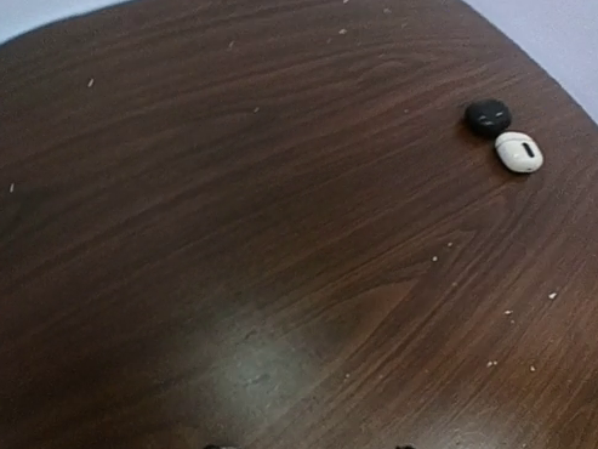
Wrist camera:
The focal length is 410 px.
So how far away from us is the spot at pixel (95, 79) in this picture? 12.9 inches
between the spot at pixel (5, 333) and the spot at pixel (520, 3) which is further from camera the spot at pixel (520, 3)
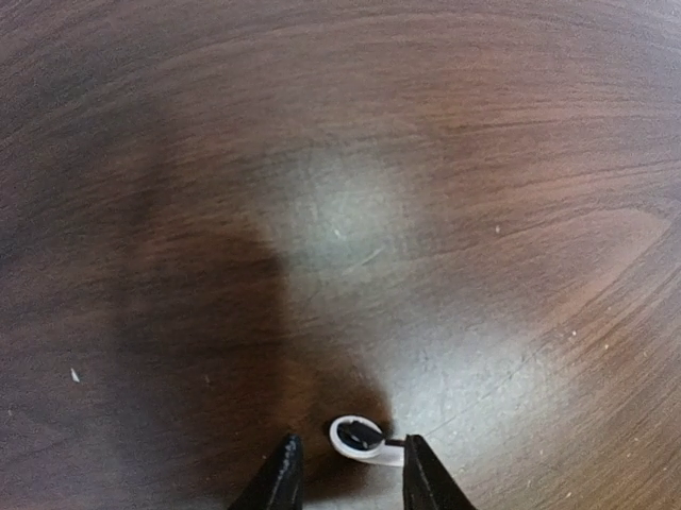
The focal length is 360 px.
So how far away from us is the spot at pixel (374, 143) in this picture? 4.0 inches
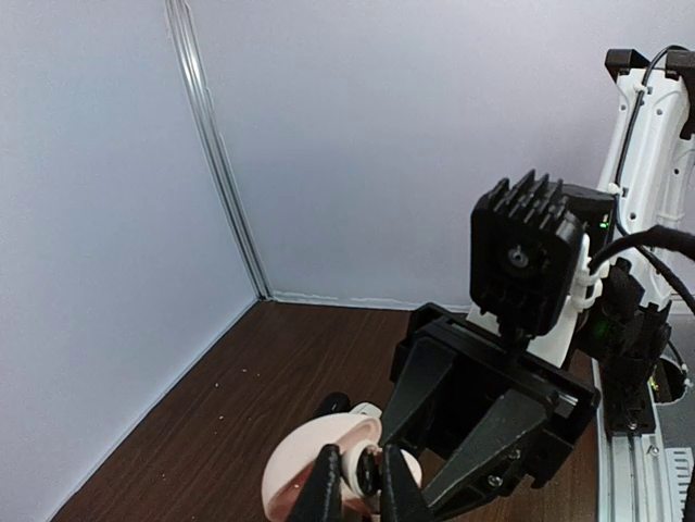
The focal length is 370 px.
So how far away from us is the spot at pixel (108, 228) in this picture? 21.1 inches
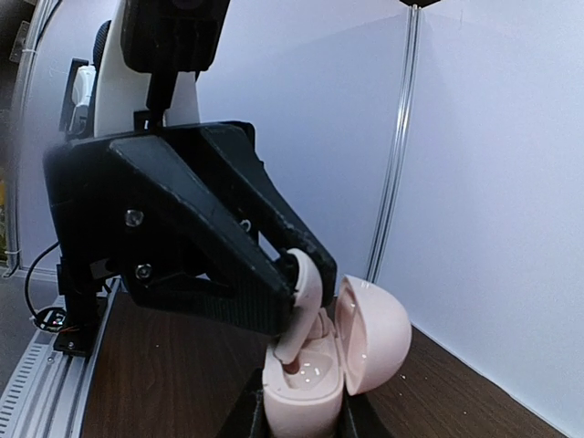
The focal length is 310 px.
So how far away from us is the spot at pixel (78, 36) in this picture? 19.6 inches
